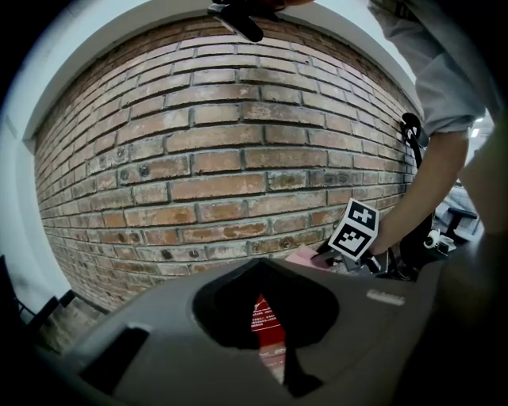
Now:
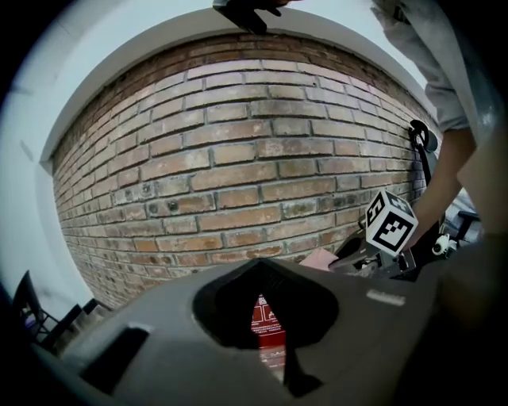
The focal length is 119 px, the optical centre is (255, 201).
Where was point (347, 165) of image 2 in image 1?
[339, 141]
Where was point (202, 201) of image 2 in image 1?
[175, 165]
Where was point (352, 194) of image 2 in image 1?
[344, 172]
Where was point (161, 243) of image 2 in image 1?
[129, 215]
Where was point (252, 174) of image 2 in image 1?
[235, 135]
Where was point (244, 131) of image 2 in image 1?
[230, 93]
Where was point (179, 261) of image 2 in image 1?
[148, 238]
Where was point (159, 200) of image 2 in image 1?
[132, 164]
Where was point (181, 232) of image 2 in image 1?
[150, 202]
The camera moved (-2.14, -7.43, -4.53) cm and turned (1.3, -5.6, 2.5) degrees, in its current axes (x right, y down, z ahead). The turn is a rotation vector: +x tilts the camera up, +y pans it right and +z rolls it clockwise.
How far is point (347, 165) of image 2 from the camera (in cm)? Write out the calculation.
In image 1: (339, 141)
Lens distortion: too large to triangulate
Estimated depth: about 32.5 cm
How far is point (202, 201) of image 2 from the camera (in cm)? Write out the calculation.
In image 1: (175, 165)
Lens distortion: too large to triangulate
Estimated depth: about 31.3 cm
